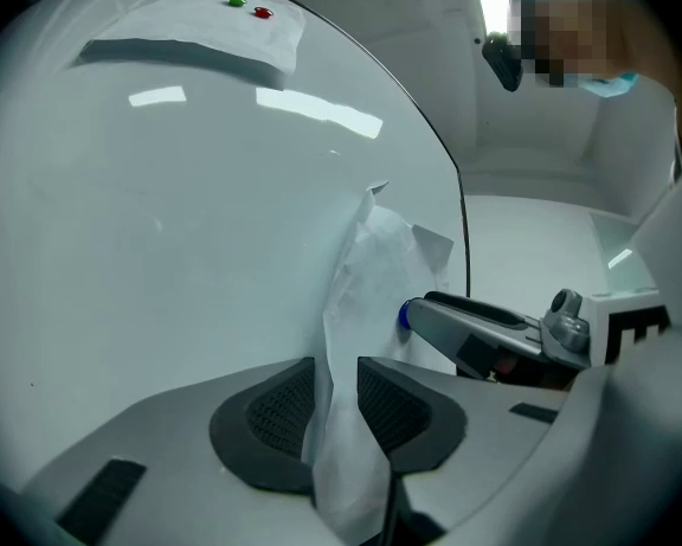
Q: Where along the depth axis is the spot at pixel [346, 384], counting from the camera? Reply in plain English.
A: In camera coordinates, the spot at pixel [346, 384] has a depth of 0.118 metres.
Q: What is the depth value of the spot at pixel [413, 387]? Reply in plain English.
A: The depth of the spot at pixel [413, 387] is 0.068 metres.
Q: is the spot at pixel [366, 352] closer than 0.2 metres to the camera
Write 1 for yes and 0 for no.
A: 1
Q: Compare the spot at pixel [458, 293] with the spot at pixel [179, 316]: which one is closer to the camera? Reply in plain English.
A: Weighing the spot at pixel [458, 293] against the spot at pixel [179, 316] for camera distance, the nearer is the spot at pixel [179, 316].
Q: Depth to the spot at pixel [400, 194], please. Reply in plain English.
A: The spot at pixel [400, 194] appears at a camera distance of 0.196 metres.
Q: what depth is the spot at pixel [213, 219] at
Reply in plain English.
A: As far as I can tell, the spot at pixel [213, 219] is 0.078 metres from the camera.
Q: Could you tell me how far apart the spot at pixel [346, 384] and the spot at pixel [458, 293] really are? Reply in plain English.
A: Between the spot at pixel [346, 384] and the spot at pixel [458, 293], the distance is 0.285 metres.
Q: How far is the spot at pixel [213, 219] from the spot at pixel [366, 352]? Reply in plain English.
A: distance from the spot at pixel [213, 219] to the spot at pixel [366, 352] is roughly 0.136 metres
